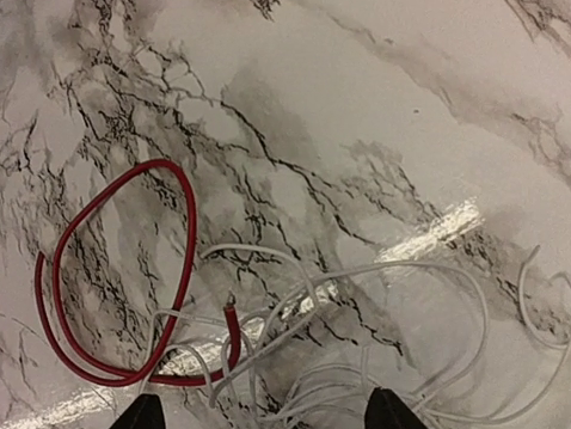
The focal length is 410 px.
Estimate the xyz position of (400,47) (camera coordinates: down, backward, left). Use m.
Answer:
(-0.070, -0.159, -0.049)

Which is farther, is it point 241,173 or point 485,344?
point 241,173

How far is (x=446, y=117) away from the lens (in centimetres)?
15.1

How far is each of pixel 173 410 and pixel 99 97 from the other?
148 millimetres

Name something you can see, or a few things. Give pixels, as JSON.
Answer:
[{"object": "red cable", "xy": [188, 236]}]

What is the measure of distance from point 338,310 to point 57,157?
0.150 m

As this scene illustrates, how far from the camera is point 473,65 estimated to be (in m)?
0.152

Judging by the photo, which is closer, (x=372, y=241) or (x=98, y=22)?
(x=372, y=241)

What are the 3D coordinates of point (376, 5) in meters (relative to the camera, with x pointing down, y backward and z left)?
(-0.092, -0.164, -0.042)

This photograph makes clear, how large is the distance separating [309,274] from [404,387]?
0.181 ft

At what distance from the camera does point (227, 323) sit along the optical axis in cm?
15.0

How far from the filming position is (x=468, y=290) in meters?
0.139

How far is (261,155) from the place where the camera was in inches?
6.35

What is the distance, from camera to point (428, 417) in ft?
0.438

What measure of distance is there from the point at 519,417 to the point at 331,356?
7.9 cm

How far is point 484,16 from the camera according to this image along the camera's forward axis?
0.155m

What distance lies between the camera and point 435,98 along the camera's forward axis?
153 millimetres
